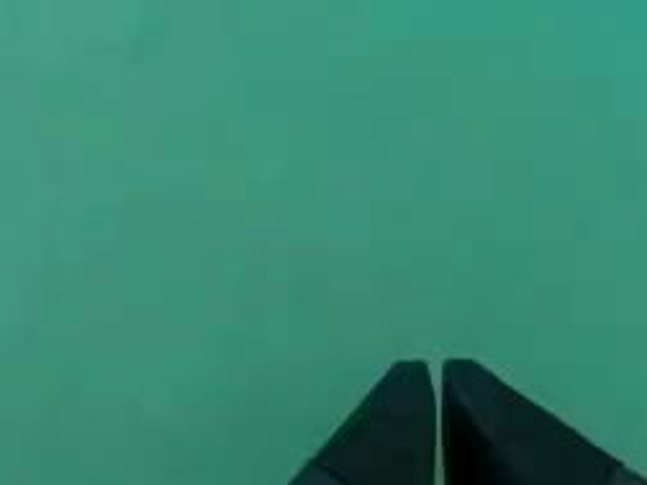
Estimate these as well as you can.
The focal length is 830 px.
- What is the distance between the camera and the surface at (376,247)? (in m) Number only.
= 0.130
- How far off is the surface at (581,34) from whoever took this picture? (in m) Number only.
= 0.138
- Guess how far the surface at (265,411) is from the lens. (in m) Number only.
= 0.125
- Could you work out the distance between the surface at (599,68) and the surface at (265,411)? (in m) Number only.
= 0.078
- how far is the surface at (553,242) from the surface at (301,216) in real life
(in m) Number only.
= 0.040
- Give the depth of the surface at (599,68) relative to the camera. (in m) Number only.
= 0.137
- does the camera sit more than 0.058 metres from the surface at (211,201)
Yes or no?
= yes
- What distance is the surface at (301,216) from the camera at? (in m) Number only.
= 0.132
